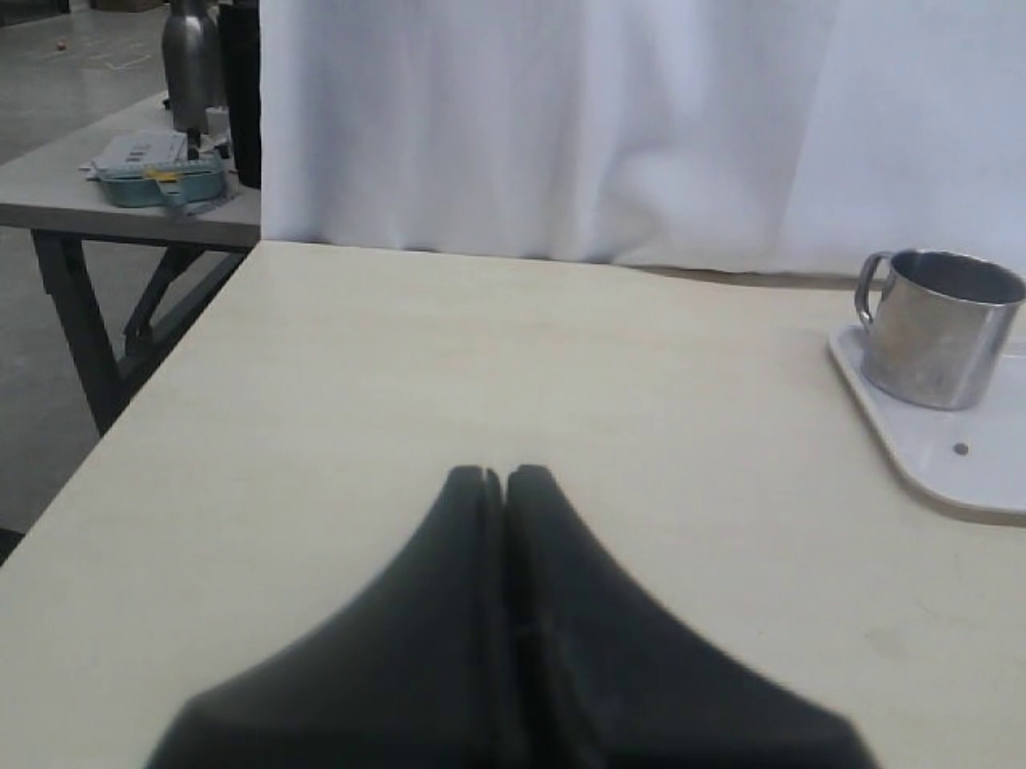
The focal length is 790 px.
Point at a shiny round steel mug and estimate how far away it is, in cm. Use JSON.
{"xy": [938, 327], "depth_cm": 49.5}
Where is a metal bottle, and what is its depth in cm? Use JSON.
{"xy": [189, 52], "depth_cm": 100.2}
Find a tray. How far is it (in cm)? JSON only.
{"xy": [964, 457], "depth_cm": 49.1}
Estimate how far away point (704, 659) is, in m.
0.068
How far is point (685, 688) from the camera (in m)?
0.062
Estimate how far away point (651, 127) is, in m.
0.638
